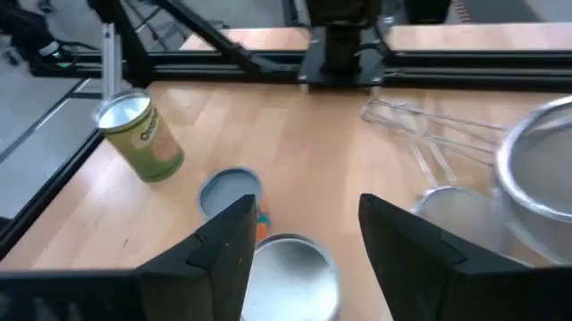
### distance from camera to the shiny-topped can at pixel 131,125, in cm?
Around 31cm.

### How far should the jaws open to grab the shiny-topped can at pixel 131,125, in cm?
Around 6cm.

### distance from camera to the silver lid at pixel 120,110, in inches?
Around 13in.

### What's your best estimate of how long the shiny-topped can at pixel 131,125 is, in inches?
Around 5in.

